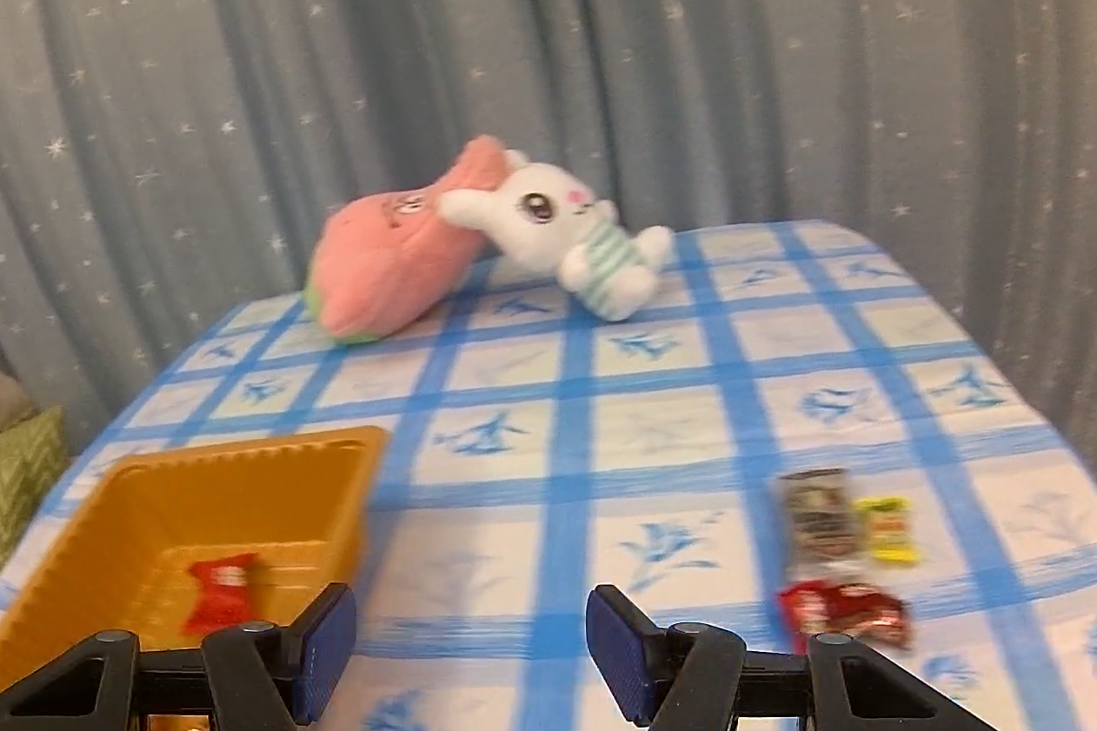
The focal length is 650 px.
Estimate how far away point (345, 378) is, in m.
0.58
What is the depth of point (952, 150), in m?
0.59
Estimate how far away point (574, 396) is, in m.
0.47
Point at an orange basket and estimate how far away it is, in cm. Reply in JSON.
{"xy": [287, 501], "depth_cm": 39.8}
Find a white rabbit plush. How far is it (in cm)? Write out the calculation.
Pixel: (542, 215)
Edges: (498, 188), (655, 286)
Size in pixels = sqrt((655 - 498)^2 + (286 - 188)^2) = 185 px
Real size ≈ 15.3 cm
Distance = focal length * real size / size in pixels = 650 * 15.3 / 185 = 53.8 cm
